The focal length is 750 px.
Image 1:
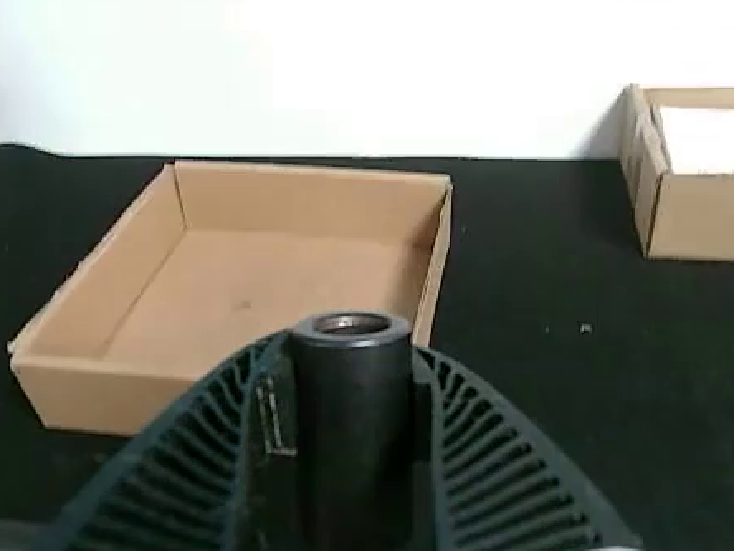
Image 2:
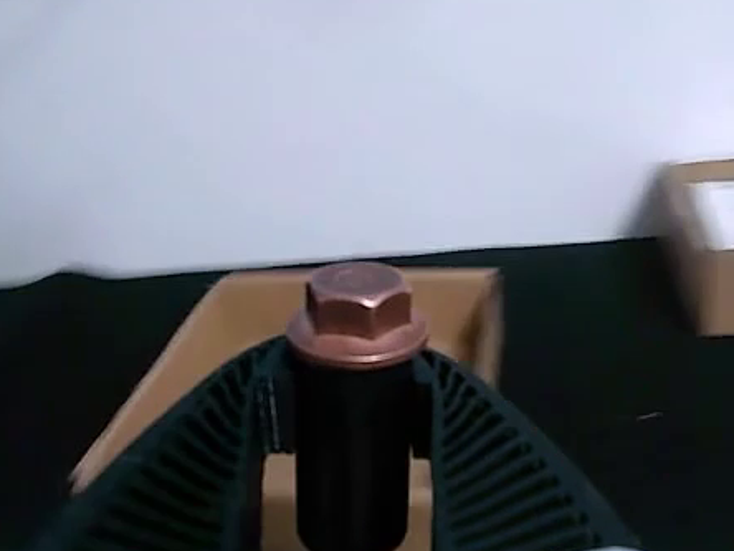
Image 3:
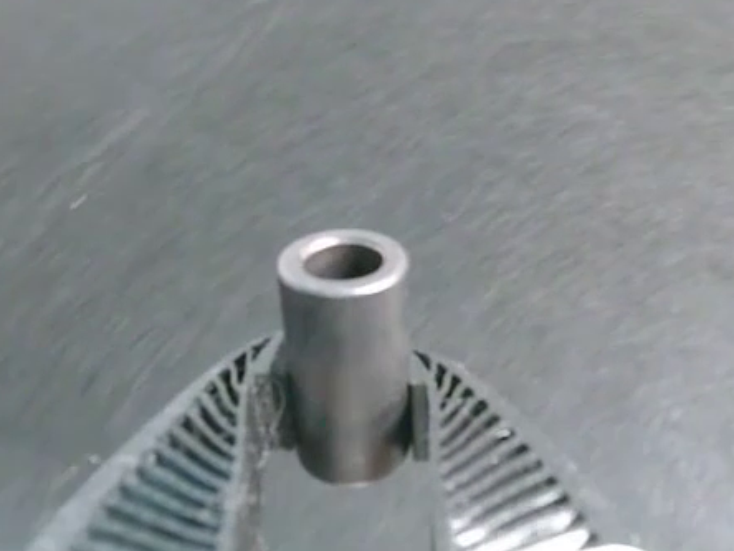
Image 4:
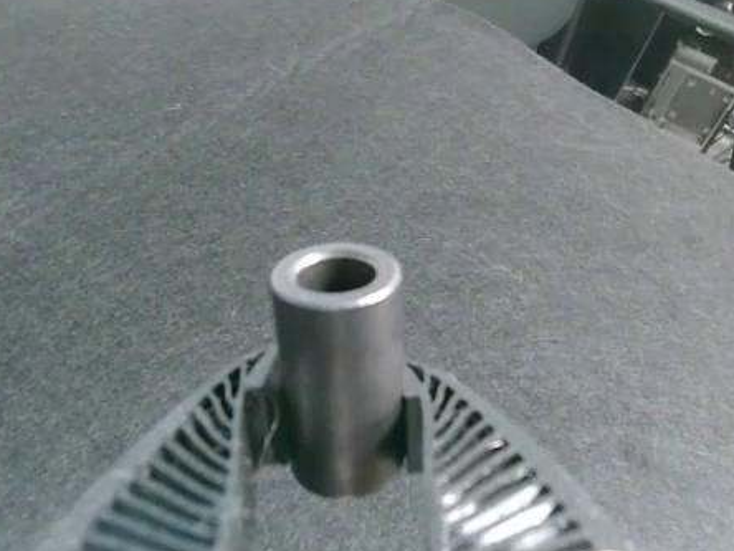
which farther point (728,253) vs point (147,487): point (728,253)
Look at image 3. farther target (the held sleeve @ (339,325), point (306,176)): point (306,176)
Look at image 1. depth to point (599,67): 43 cm
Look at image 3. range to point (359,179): 28 cm
